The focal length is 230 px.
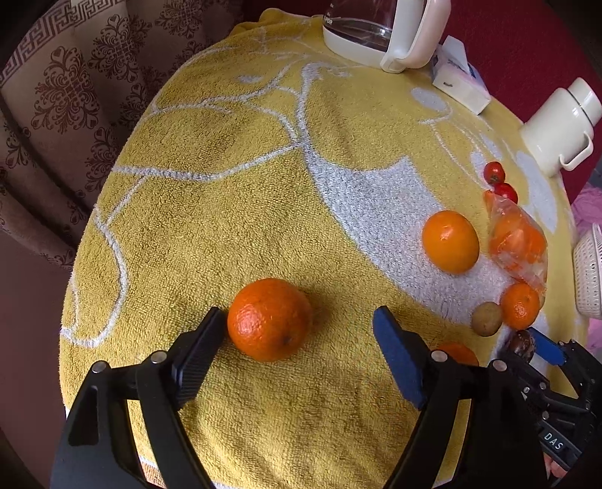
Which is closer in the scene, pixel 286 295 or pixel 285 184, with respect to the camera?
pixel 286 295

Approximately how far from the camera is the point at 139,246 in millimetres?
119

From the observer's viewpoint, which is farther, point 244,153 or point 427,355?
point 244,153

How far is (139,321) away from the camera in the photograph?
0.102m

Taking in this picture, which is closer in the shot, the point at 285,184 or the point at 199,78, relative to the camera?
the point at 285,184

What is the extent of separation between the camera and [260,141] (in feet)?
0.511

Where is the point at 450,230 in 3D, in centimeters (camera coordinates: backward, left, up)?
(-11.7, -9.1, 1.1)

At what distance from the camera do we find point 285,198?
0.467 feet

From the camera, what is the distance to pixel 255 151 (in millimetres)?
153

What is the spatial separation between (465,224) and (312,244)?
0.323 ft

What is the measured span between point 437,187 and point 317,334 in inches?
5.94

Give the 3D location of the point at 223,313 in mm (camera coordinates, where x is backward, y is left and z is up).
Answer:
(-110, 38, -33)

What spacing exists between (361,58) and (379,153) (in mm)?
183

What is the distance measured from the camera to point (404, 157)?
170 millimetres

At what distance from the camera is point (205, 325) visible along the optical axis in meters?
0.092

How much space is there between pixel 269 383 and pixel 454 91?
15.96 inches

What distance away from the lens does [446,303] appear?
0.133 meters
